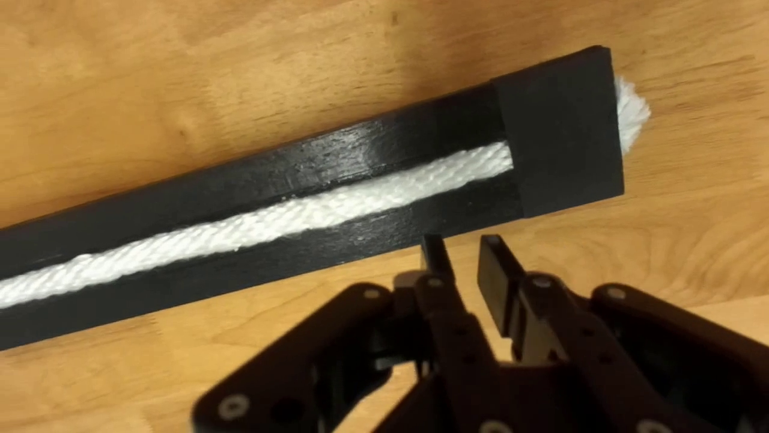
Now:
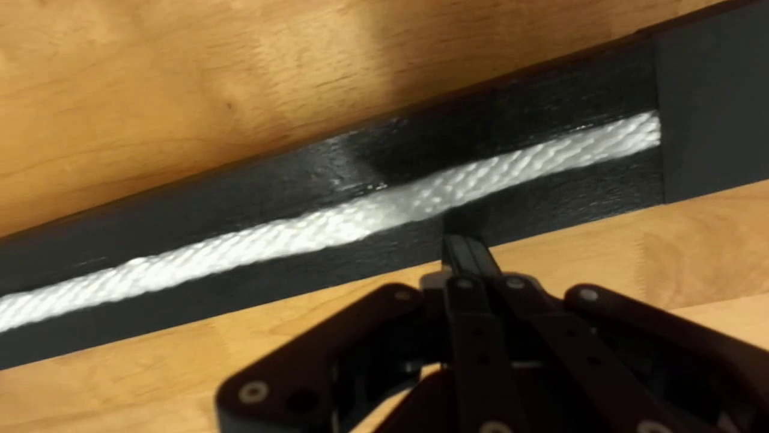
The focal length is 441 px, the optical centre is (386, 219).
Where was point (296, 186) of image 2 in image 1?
[223, 197]
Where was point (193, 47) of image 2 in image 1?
[153, 84]
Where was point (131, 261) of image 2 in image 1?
[78, 256]
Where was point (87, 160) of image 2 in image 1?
[57, 176]
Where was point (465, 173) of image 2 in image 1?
[359, 190]
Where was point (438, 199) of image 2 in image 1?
[339, 212]
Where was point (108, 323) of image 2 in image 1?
[57, 316]
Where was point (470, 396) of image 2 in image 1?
on the gripper
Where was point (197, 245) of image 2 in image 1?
[136, 242]
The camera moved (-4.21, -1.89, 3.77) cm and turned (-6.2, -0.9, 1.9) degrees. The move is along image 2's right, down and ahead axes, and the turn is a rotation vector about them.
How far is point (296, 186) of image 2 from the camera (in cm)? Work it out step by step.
Same point in image 1: (223, 197)
Lens distortion: small
Corrected for the turn = (223, 197) rotated by (6.2, 0.9, -1.9) degrees = (228, 154)
Parallax in x = 228 − 296 = -68 px
Pixels from centre = 228 − 386 = -158 px
Depth = (focal length × move right − pixels from centre × move ahead) / parallax = (441 × (-4.21) − (-158) × 3.77) / (-68) = (-1856.61 − (-595.66)) / (-68) = -1260.95 / (-68) = 18.5 cm
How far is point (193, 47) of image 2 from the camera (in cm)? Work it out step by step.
Same point in image 1: (153, 84)
Lens distortion: small
Corrected for the turn = (153, 84) rotated by (6.2, 0.9, -1.9) degrees = (148, 39)
Parallax in x = 148 − 193 = -45 px
Pixels from centre = 148 − 386 = -238 px
Depth = (focal length × move right − pixels from centre × move ahead) / parallax = (441 × (-4.21) − (-238) × 3.77) / (-45) = (-1856.61 − (-897.26)) / (-45) = -959.35 / (-45) = 21.3 cm
